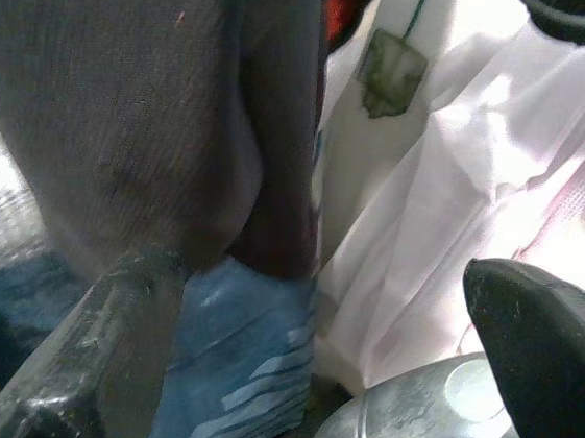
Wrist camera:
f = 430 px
Is the spot at pixel (451, 311) less than 200 mm out from the lens? Reply YES or NO. NO
Looking at this photo, what's the depth of the spot at pixel (339, 417)? Use a full sentence. The camera is separated from the spot at pixel (339, 417) by 405 mm.
Based on this photo, what's the distance between the spot at pixel (451, 311) and the spot at pixel (454, 164)? Use a full sentence. The distance separating the spot at pixel (451, 311) and the spot at pixel (454, 164) is roughly 178 mm.
The spot at pixel (245, 371) from the spot at pixel (131, 292), distance? Use a full sentence. The straight-line distance between the spot at pixel (245, 371) and the spot at pixel (131, 292) is 528 mm.
